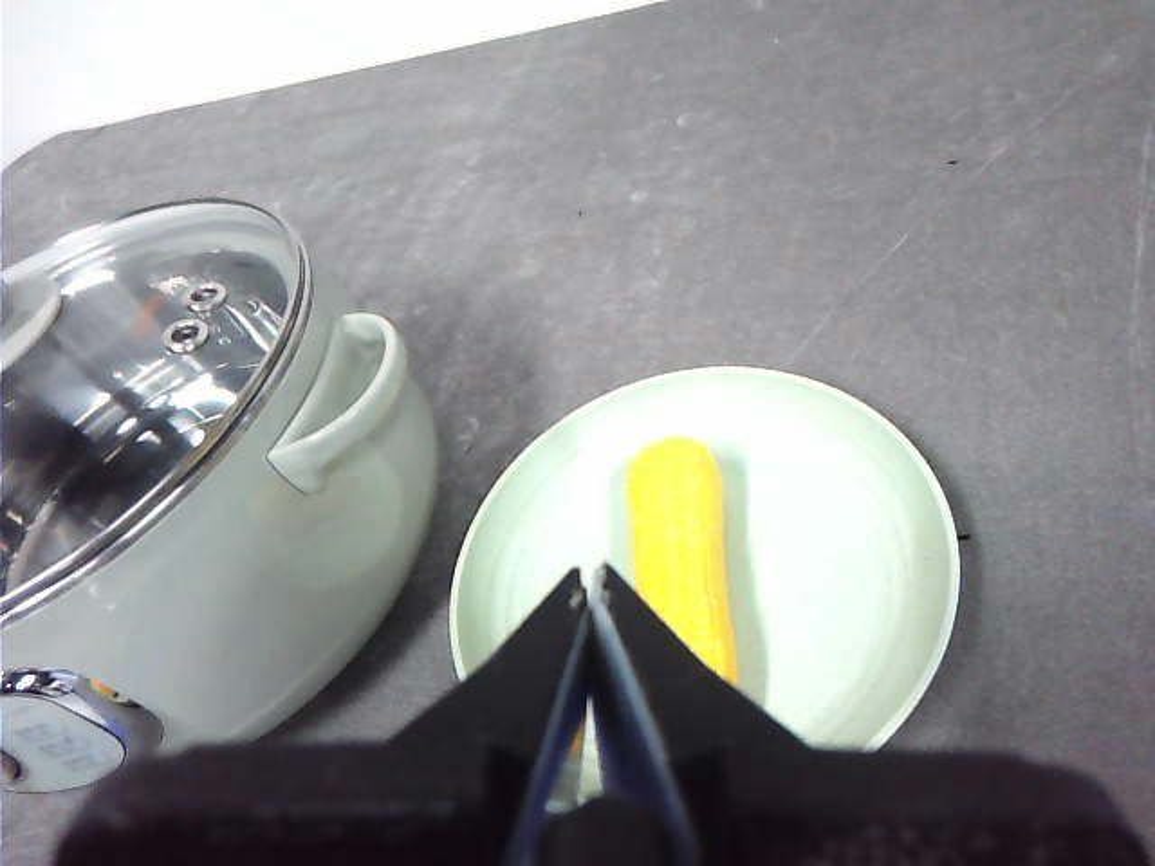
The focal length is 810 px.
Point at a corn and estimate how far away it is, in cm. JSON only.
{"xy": [684, 543], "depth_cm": 31.0}
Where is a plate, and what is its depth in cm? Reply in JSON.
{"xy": [849, 524], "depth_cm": 33.1}
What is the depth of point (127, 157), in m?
0.87
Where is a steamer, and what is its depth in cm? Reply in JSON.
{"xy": [201, 524], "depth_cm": 27.4}
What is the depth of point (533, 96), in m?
0.67
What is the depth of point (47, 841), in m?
0.36
